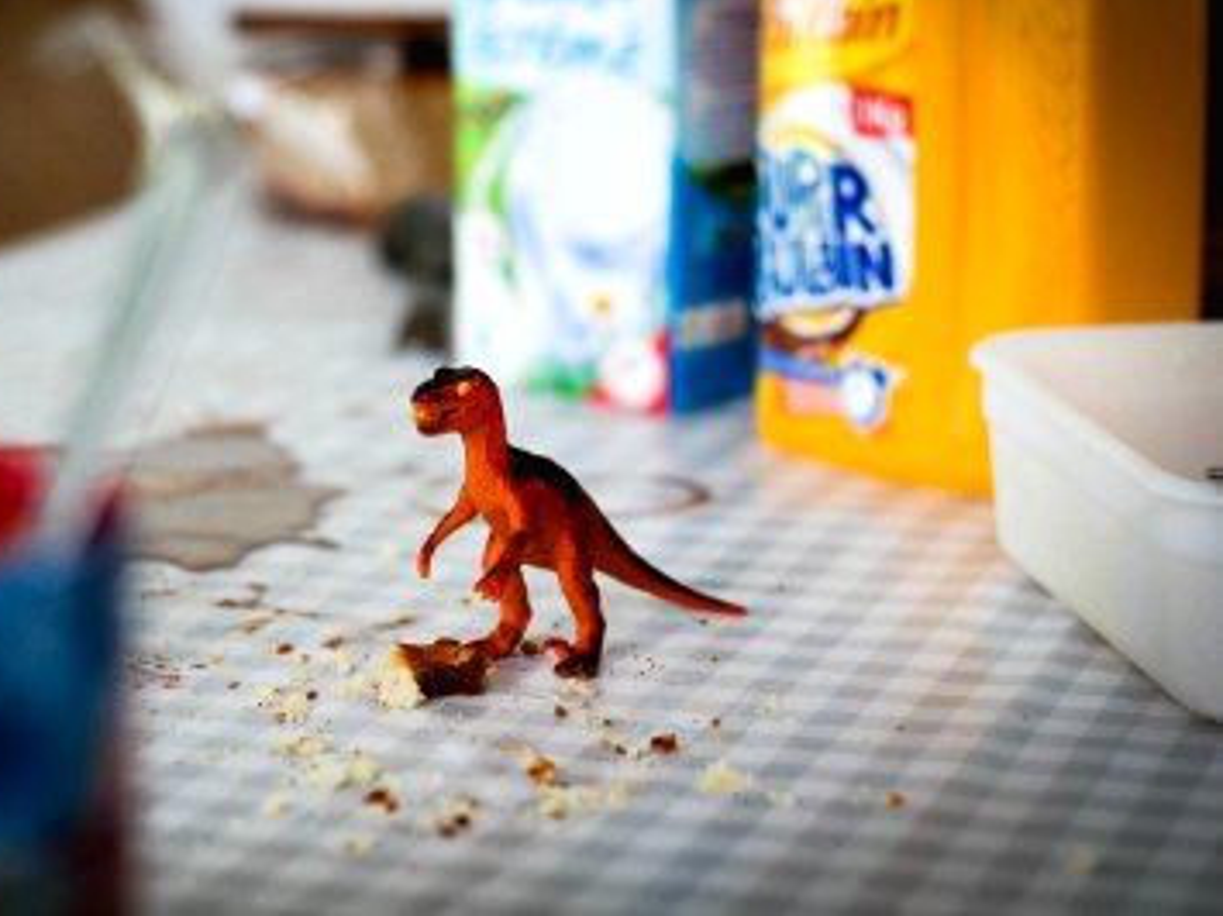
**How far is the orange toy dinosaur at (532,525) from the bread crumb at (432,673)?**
Approx. 0.040 m

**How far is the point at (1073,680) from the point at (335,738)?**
Approx. 0.169 m

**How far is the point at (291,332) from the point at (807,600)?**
Approx. 0.300 m

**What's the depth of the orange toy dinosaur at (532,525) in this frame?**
Approx. 0.762 m

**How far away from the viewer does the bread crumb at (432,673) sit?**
Approx. 0.766 m

